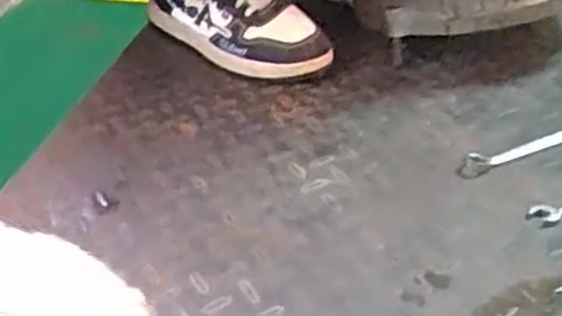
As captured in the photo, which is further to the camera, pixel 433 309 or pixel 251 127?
pixel 251 127

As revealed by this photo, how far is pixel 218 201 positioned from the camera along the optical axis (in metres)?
0.659

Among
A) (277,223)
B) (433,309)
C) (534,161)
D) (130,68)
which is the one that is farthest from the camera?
(130,68)

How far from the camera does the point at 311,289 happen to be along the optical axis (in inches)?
23.11

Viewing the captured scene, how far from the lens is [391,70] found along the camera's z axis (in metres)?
0.869

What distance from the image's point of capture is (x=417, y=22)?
0.827 m

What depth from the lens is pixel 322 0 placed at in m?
0.911

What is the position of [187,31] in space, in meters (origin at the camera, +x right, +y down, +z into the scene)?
(-0.105, -0.143, 0.889)

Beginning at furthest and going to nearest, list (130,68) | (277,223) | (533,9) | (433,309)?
(130,68) → (533,9) → (277,223) → (433,309)

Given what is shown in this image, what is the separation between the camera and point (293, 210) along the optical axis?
66.0 cm

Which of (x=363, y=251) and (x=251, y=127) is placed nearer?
(x=363, y=251)

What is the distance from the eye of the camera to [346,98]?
81.5cm

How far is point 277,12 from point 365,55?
0.382ft

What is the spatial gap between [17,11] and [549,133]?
233.1 cm

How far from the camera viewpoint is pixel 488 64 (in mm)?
884

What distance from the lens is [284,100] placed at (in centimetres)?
82.0

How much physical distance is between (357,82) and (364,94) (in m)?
0.019

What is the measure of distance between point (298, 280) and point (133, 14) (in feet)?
7.192

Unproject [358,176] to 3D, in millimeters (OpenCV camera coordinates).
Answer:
(66, 16, 708)

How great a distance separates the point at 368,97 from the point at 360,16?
0.132 meters

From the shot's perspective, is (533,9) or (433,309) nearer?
(433,309)

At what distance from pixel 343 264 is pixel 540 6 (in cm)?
37.0

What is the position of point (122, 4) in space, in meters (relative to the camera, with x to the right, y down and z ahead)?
(-0.529, -0.516, 2.605)
